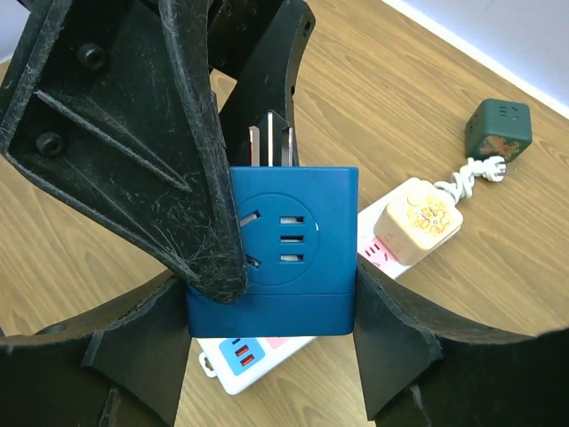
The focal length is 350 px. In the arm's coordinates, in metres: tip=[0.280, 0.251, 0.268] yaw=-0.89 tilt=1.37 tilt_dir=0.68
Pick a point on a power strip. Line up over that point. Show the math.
Power strip: at (236, 360)
Going straight down, the gripper lands at: (274, 261)
Error right in the picture ≈ -0.044 m
Error up in the picture ≈ -0.017 m
Picture right, in the arm's axes = (cos(yaw), sin(yaw)) = (cos(-0.89), sin(-0.89)) = (0.629, -0.777)
Picture up, in the arm's axes = (-sin(yaw), cos(yaw)) = (0.777, 0.629)
Move = error right × picture right + error up × picture up = -0.044 × (0.629, -0.777) + (-0.017) × (0.777, 0.629) = (-0.041, 0.023) m
New position = tip + move = (0.280, 0.251) + (-0.041, 0.023) = (0.239, 0.274) m
Distance to move = √((-0.041)² + 0.023²) = 0.047 m
Already lined up (within 0.02 m)? 0.047 ≥ 0.02, so no
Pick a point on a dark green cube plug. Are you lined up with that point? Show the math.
Dark green cube plug: at (499, 128)
Going straight down, the gripper lands at: (274, 261)
Error right in the picture ≈ 0.253 m
Error up in the picture ≈ 0.224 m
Picture right, in the arm's axes = (cos(yaw), sin(yaw)) = (cos(-0.89), sin(-0.89)) = (0.629, -0.777)
Picture up, in the arm's axes = (-sin(yaw), cos(yaw)) = (0.777, 0.629)
Move = error right × picture right + error up × picture up = 0.253 × (0.629, -0.777) + 0.224 × (0.777, 0.629) = (0.333, -0.056) m
New position = tip + move = (0.280, 0.251) + (0.333, -0.056) = (0.613, 0.195) m
Distance to move = √(0.333² + (-0.056)²) = 0.338 m
Lined up (within 0.02 m)? 0.338 ≥ 0.02, so no
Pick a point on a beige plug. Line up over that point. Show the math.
Beige plug: at (421, 218)
Going straight down, the gripper lands at: (274, 261)
Error right in the picture ≈ 0.130 m
Error up in the picture ≈ 0.095 m
Picture right, in the arm's axes = (cos(yaw), sin(yaw)) = (cos(-0.89), sin(-0.89)) = (0.629, -0.777)
Picture up, in the arm's axes = (-sin(yaw), cos(yaw)) = (0.777, 0.629)
Move = error right × picture right + error up × picture up = 0.130 × (0.629, -0.777) + 0.095 × (0.777, 0.629) = (0.156, -0.041) m
New position = tip + move = (0.280, 0.251) + (0.156, -0.041) = (0.436, 0.210) m
Distance to move = √(0.156² + (-0.041)²) = 0.161 m
Already lined up (within 0.02 m)? 0.161 ≥ 0.02, so no
